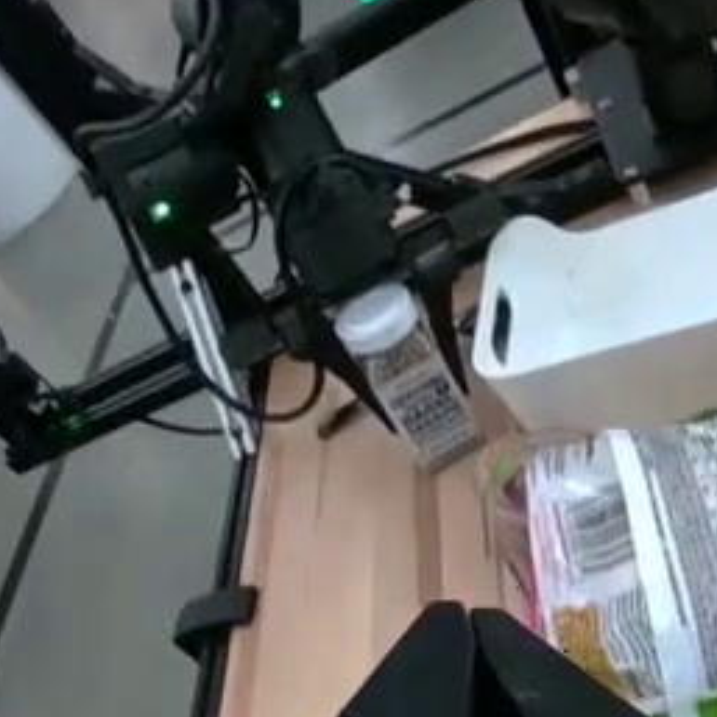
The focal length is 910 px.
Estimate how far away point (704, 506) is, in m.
0.276
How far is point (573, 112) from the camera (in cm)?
73.5
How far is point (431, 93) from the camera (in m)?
3.103
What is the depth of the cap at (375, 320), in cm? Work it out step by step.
Physical size ~ 4.4 cm
Edge pixels: (340, 338), (415, 301)
Apparent size = sqrt((415 - 340)**2 + (338 - 301)**2) = 84 px
Depth = focal length * physical size / apparent size = 910 * 4.4 / 84 = 47.7 cm
